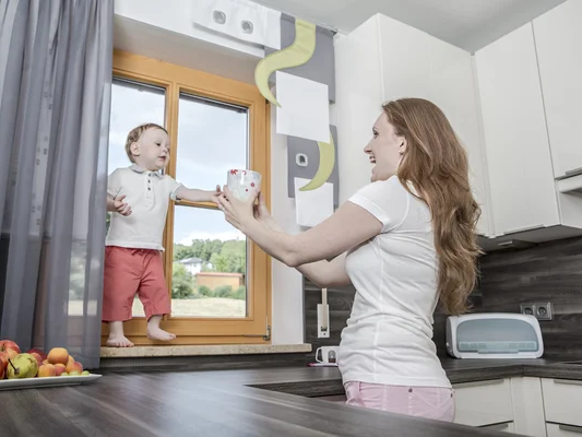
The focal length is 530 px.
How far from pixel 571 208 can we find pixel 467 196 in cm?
135

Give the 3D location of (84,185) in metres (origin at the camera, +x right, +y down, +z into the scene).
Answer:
(-0.69, -0.11, 1.74)

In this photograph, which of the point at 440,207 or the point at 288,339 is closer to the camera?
the point at 440,207

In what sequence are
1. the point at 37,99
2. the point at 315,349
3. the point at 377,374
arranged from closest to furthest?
the point at 377,374
the point at 37,99
the point at 315,349

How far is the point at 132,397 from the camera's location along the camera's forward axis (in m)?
0.91

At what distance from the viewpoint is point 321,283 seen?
58.6 inches

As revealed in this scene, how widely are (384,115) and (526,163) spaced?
133 cm

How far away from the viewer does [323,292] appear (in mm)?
2322

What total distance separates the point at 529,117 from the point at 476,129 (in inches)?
9.9

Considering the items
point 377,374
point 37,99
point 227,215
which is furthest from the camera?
point 37,99

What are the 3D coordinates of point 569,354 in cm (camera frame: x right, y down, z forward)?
(129, 63, 248)

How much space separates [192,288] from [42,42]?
3.50ft

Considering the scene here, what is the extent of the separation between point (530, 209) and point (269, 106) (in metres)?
1.28

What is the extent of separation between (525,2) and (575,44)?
408mm

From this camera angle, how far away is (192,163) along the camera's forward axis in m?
2.31

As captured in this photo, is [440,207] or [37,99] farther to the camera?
[37,99]

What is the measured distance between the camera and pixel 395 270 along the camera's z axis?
113 cm

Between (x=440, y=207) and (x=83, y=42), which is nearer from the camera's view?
(x=440, y=207)

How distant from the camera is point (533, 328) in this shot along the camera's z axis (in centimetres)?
239

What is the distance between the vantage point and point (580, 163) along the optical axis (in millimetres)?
2192

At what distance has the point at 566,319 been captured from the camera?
2.52 metres

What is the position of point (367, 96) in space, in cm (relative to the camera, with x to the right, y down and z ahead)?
(34, -54, 235)

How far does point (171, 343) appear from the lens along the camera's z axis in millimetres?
2040
